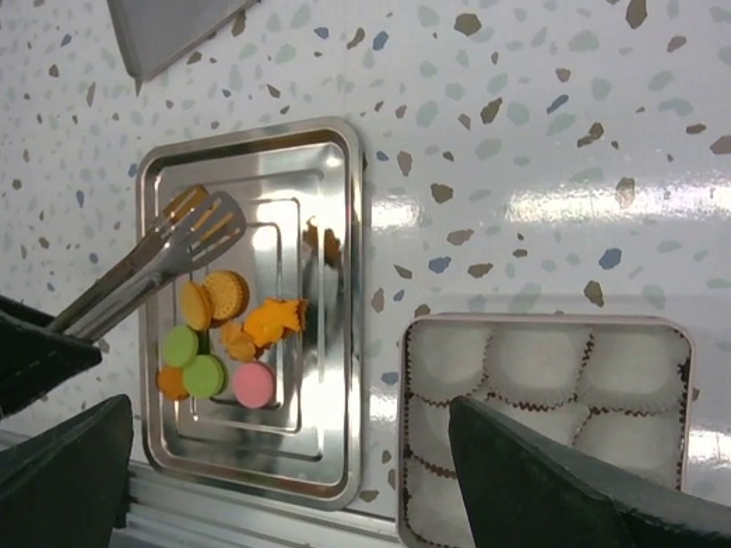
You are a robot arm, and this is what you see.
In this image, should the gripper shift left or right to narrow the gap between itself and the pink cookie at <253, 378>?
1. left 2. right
1
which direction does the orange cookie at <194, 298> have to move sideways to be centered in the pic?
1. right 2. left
1
